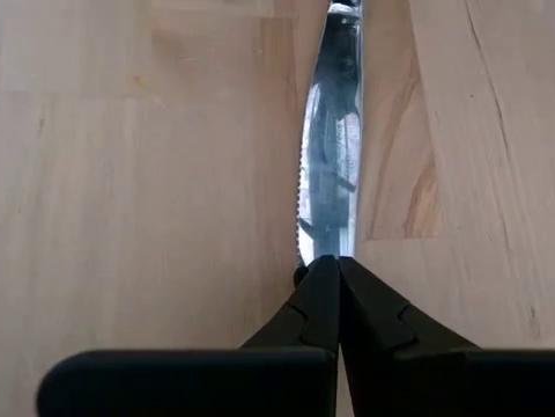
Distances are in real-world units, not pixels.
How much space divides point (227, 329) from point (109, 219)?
0.05 metres

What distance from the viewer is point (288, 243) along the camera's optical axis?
0.413 feet

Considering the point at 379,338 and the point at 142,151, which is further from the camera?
the point at 142,151

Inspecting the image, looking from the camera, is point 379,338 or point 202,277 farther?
point 202,277

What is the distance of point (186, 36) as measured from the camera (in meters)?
0.14

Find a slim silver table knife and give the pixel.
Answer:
(328,152)

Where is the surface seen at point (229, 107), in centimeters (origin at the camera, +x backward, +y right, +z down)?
(-13.3, -1.7, -3.5)

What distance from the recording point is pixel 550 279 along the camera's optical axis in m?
0.13

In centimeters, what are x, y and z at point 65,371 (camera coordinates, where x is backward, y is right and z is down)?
(-3.7, -2.0, 1.5)

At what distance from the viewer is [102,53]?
0.431ft

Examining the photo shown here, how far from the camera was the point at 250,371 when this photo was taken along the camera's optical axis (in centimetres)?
3.5

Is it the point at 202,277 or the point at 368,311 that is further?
the point at 202,277

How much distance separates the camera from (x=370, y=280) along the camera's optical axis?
8.6 cm

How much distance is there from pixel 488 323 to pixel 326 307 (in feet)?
0.29

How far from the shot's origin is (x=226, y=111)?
0.434ft

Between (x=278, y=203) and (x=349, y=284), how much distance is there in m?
0.05

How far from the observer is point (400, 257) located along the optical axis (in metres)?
0.13

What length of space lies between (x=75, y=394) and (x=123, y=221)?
0.298 ft
